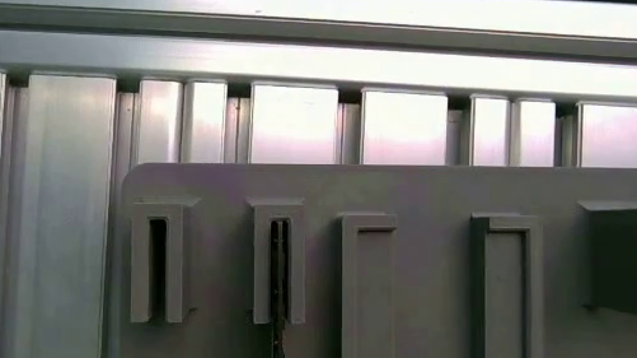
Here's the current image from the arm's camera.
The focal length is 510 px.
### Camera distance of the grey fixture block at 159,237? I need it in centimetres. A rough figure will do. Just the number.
16

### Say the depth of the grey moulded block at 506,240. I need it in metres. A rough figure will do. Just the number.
0.16

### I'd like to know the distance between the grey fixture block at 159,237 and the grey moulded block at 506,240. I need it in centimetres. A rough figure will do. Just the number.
11

